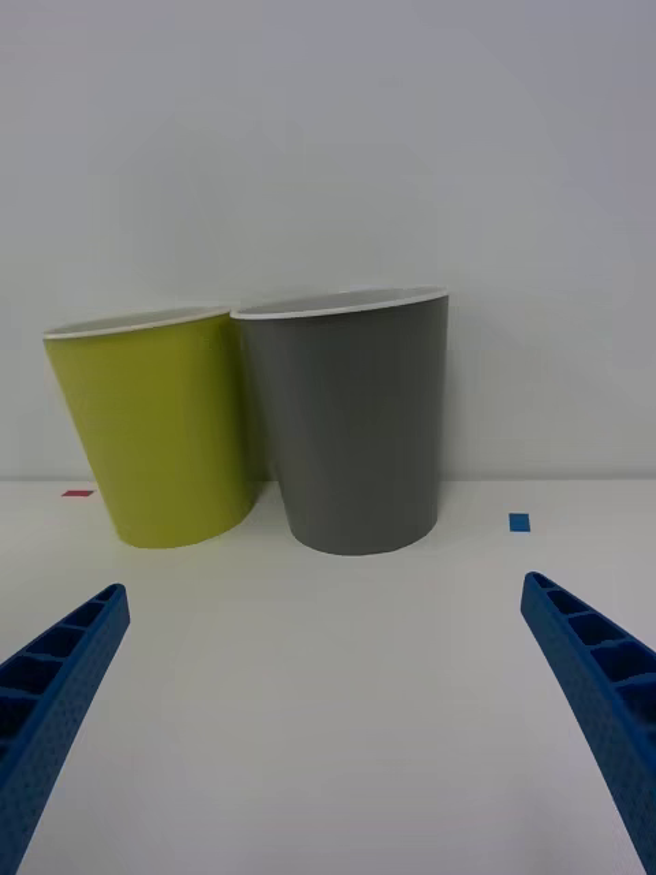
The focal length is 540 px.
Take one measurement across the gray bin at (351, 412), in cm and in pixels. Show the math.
Real size: about 15.9 cm
Edge pixels: (268, 436), (440, 410)
Size in pixels = sqrt((440 - 268)^2 + (436 - 410)^2) = 174 px
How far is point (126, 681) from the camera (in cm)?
38.0
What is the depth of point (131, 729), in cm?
33.9
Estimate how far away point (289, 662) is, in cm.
38.1
